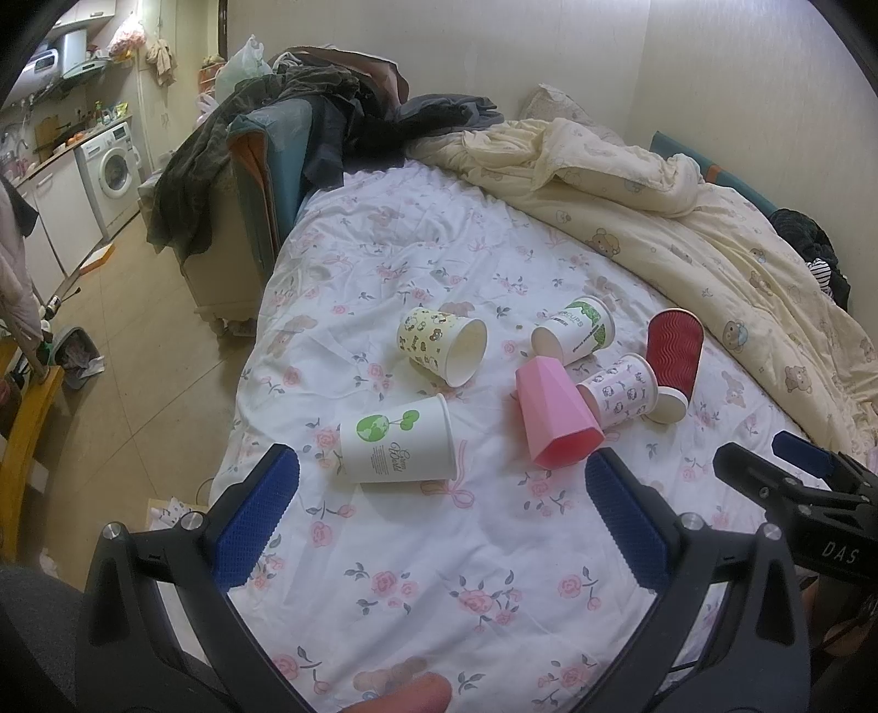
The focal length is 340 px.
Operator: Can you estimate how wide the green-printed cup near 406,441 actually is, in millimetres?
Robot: The green-printed cup near 406,441: about 56 mm.
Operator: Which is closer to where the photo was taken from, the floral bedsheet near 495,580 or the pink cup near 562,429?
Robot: The floral bedsheet is nearer the lens.
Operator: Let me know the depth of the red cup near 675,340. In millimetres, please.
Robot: Depth: 344 mm.
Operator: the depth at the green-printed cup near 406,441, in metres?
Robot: Depth: 0.232 m.
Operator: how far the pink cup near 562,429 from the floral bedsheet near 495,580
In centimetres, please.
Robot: About 13.3 cm, straight-line.
